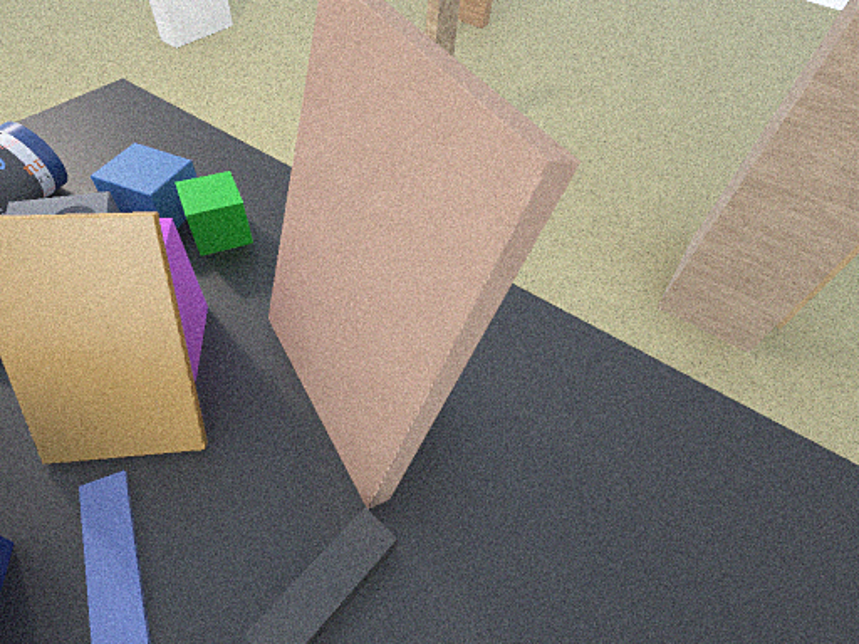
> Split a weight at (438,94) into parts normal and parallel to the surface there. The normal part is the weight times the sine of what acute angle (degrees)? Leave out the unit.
16
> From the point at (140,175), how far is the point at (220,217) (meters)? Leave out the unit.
0.084
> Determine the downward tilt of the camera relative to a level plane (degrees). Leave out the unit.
52
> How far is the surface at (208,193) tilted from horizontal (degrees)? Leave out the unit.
0
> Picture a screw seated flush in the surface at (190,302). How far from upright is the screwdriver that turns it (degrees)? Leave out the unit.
90
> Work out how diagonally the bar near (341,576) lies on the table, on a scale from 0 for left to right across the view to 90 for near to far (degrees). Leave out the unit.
49
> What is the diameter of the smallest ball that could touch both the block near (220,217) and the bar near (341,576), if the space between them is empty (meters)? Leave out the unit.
0.276
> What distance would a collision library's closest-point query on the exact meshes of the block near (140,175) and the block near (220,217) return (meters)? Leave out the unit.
0.006
